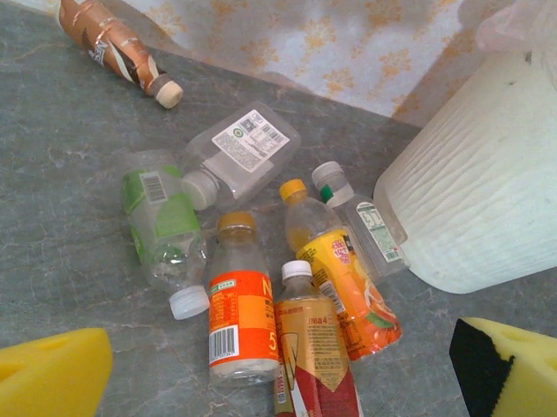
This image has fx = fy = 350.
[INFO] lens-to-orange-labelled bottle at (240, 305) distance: 290 millimeters
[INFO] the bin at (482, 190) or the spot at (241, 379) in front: the spot at (241, 379)
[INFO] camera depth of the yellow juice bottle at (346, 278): 350 millimeters
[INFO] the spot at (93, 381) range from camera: 87 millimeters
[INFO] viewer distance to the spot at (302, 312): 308 millimeters
